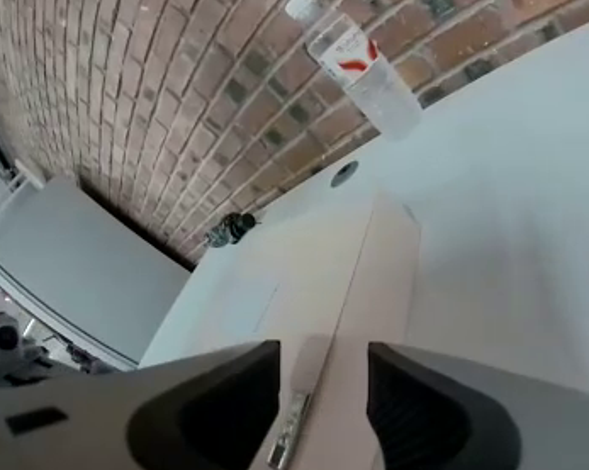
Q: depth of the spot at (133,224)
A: 125.7 centimetres
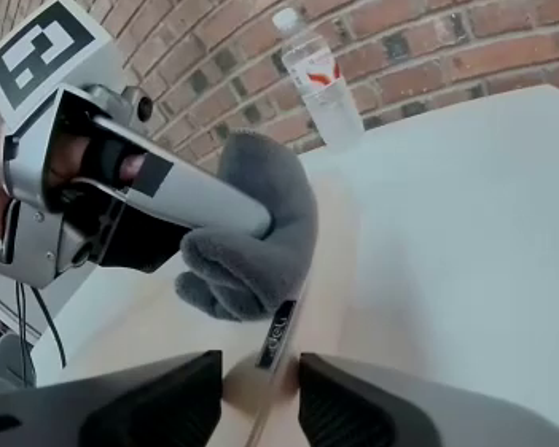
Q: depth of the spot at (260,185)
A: 14.2 centimetres
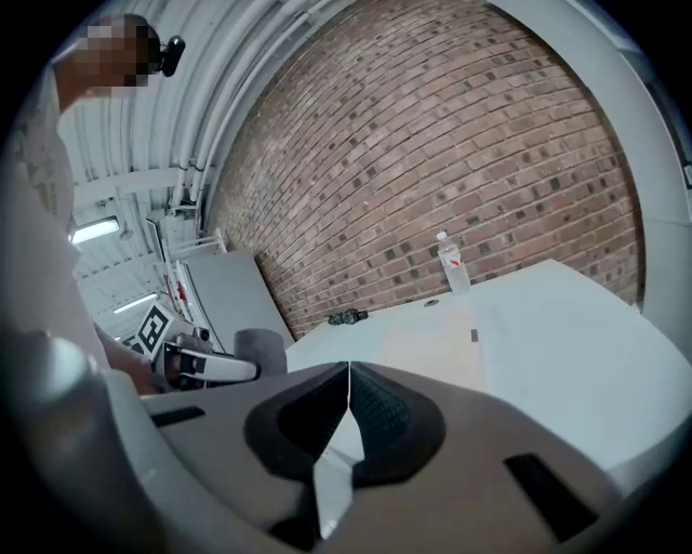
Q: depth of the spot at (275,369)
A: 17.2 centimetres
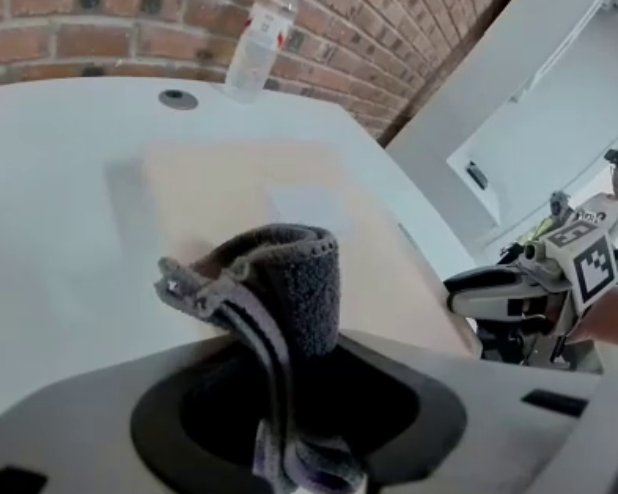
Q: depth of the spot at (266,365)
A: 8.3 centimetres
